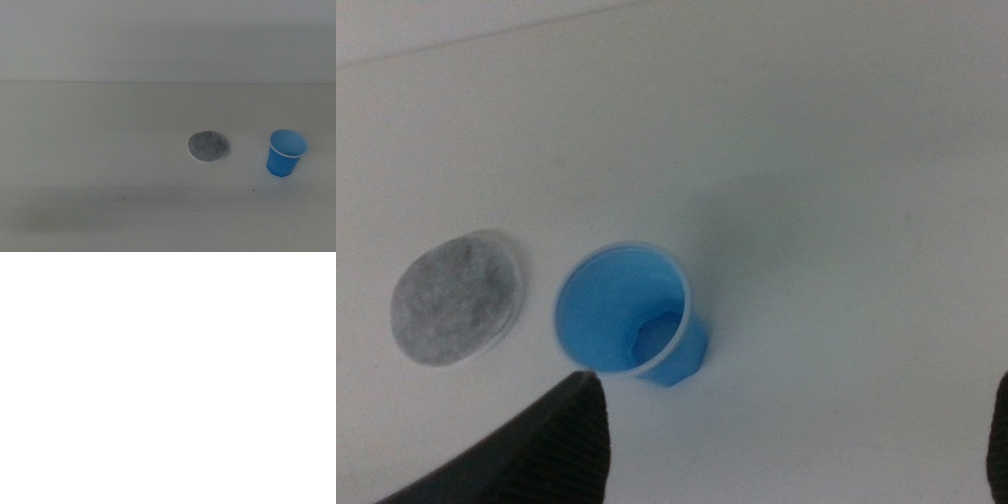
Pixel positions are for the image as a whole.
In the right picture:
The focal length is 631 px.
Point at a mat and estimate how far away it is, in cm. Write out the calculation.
Pixel: (457, 301)
Opposite edges: (392, 332), (519, 269)
Span in pixels = sqrt((519 - 392)^2 + (332 - 269)^2) = 142 px
Physical span: about 9.1 cm
Distance from the camera = focal length * physical span / span in pixels = 631 * 9.1 / 142 = 40.4 cm
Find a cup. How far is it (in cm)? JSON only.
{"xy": [631, 315], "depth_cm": 36.5}
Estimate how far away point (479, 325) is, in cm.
40.2
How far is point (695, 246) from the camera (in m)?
0.404
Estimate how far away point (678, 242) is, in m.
0.407
